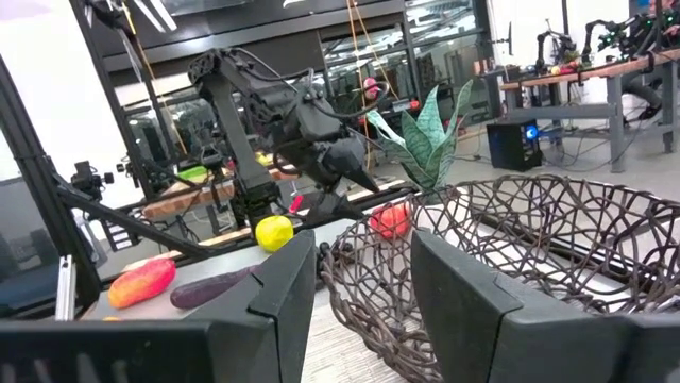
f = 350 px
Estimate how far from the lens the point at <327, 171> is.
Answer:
About 54.6 centimeters
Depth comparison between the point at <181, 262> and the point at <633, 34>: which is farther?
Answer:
The point at <633, 34>
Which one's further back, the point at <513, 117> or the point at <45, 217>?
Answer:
The point at <513, 117>
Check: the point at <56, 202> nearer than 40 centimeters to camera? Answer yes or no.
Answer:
No
